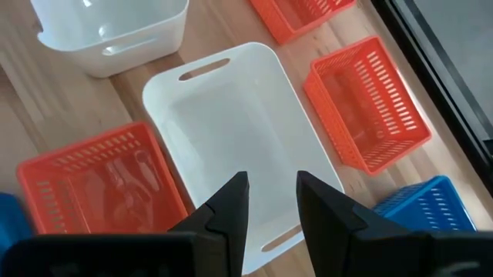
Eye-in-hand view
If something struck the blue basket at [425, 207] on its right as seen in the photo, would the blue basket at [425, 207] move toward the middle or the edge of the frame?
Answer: the middle
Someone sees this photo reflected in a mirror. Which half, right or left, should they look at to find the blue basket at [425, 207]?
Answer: left
